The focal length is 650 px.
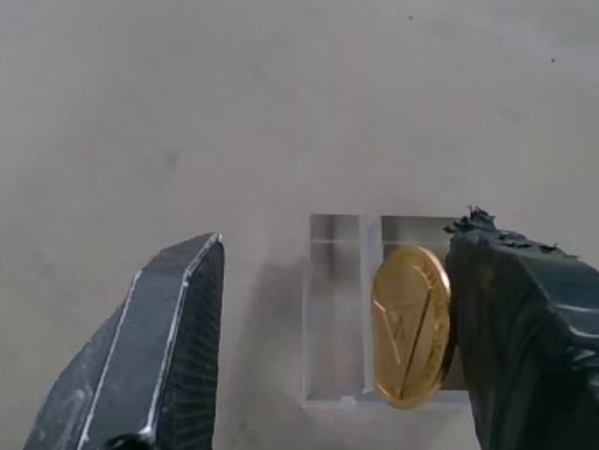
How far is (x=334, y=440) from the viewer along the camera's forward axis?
111 mm

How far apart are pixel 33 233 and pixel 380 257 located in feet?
0.226

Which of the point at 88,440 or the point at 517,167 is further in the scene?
the point at 517,167

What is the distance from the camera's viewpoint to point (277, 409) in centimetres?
11.3

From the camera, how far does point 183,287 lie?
0.076 m

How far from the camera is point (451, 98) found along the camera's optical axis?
152 millimetres

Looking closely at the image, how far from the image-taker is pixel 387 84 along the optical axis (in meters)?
0.152

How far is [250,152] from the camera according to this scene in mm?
139

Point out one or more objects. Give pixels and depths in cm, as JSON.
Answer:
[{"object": "gold coin", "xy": [410, 327], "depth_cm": 9.7}]

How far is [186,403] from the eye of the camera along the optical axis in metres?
0.070

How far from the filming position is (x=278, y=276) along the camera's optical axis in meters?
0.126

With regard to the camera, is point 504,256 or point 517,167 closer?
point 504,256

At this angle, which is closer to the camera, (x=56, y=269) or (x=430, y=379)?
(x=430, y=379)

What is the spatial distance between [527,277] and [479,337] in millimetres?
14

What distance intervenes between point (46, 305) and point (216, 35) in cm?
7.5

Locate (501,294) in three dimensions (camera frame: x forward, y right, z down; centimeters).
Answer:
(8.0, 2.5, 0.8)

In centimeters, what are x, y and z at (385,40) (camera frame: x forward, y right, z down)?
(15.9, 2.1, -4.5)

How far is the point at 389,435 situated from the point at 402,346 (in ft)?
0.075
